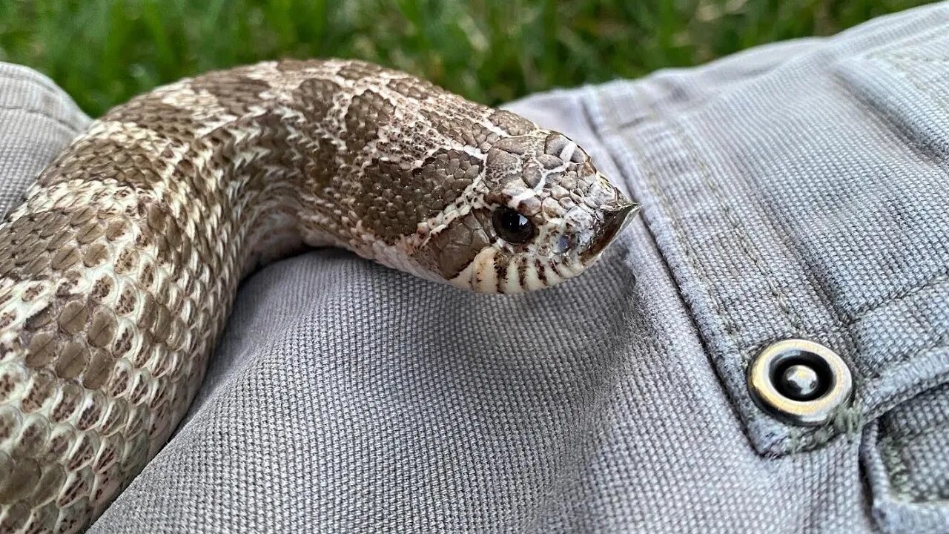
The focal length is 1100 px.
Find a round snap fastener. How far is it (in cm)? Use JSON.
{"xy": [799, 381], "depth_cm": 15.7}
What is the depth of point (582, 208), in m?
0.18
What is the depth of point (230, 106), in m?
0.21
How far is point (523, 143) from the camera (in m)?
0.19
